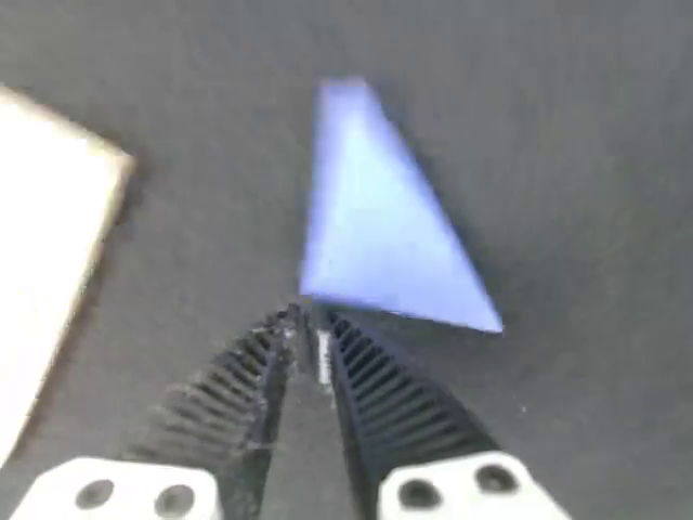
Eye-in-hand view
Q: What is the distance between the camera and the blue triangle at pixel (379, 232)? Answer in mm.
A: Around 117 mm.
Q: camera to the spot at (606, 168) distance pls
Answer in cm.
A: Around 11.4 cm.
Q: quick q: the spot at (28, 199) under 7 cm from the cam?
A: Nope.
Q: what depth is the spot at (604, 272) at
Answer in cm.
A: Around 12.6 cm.
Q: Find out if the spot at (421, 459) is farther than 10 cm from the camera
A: Nope.
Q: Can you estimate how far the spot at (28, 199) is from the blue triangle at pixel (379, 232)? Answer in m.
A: Around 0.081 m.
